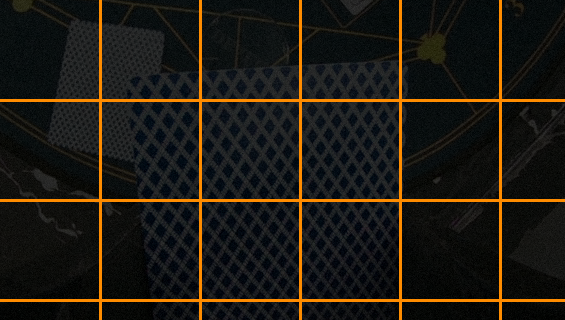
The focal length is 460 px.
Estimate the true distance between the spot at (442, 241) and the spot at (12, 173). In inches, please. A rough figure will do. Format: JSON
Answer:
{"result_in": 13}
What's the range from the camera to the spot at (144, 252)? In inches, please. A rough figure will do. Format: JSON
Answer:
{"result_in": 4}
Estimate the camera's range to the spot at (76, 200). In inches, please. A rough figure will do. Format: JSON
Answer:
{"result_in": 13}
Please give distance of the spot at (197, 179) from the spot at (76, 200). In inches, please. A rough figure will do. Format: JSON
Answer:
{"result_in": 11}
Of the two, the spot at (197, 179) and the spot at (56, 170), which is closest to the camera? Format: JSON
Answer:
{"result": "spot at (197, 179)"}
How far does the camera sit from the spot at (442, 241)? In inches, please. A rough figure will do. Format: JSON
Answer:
{"result_in": 4}
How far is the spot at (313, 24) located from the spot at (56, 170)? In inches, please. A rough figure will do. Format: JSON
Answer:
{"result_in": 8}
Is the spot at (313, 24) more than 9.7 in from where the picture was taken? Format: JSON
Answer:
{"result": true}
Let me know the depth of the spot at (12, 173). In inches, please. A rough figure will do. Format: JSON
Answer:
{"result_in": 13}
